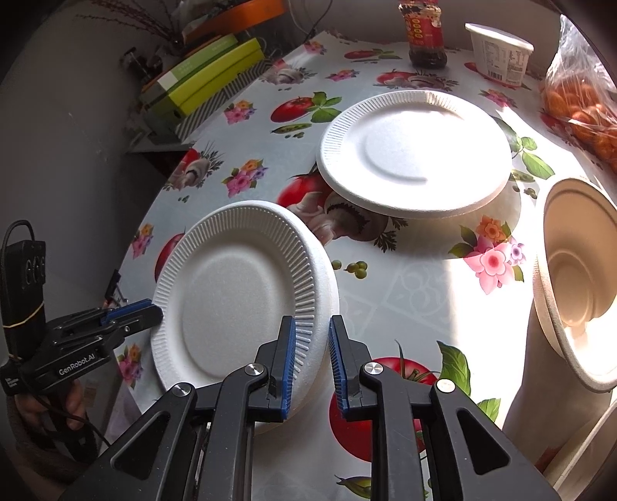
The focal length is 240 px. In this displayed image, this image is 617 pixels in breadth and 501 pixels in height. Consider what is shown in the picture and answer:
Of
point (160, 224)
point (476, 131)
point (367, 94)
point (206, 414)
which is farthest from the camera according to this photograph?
point (160, 224)

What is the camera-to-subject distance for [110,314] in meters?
0.158

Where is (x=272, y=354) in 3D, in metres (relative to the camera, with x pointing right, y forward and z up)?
(-0.015, 0.094, -0.039)

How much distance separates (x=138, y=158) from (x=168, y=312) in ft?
3.297

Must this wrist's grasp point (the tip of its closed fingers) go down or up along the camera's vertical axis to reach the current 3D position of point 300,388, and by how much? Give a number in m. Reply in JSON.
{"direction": "down", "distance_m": 0.030}

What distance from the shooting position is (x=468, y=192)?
13.6 cm

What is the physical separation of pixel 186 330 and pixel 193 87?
0.477 meters

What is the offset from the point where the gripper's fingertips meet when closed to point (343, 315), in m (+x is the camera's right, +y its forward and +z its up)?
(0.021, 0.016, 0.002)

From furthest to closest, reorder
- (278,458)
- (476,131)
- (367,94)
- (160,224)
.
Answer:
(160,224)
(367,94)
(476,131)
(278,458)

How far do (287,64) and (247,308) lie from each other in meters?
0.458

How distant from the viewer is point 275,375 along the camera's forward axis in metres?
0.080

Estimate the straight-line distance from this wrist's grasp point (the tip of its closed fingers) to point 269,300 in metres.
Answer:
0.036

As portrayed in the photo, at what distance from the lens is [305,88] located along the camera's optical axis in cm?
30.9

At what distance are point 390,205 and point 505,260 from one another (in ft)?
0.298

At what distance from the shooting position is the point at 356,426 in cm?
11.2

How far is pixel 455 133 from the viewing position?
16.3 cm

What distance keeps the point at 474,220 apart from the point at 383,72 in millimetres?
297

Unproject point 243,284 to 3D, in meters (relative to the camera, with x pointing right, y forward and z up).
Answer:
(-0.047, 0.167, -0.016)

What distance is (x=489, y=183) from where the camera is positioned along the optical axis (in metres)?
0.127

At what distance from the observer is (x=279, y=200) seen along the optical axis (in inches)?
8.21

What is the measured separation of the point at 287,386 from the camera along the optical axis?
0.077 meters

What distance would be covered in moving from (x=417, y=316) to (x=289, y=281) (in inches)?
3.20

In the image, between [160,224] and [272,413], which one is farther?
[160,224]

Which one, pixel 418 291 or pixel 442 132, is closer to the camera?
pixel 418 291

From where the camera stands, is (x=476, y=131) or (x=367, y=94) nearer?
(x=476, y=131)

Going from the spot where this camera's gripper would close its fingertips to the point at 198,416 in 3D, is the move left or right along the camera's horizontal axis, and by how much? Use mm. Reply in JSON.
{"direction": "left", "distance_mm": 40}

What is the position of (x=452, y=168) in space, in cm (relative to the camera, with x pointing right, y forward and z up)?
(11.9, 15.7, 7.6)
